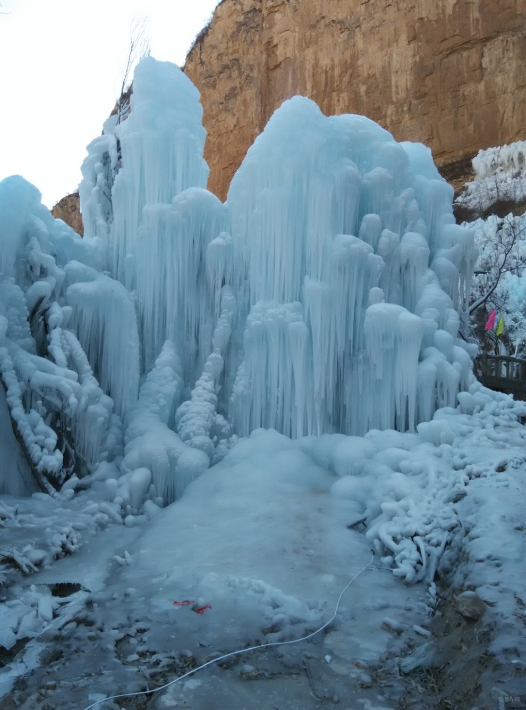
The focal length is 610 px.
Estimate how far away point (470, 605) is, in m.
3.021
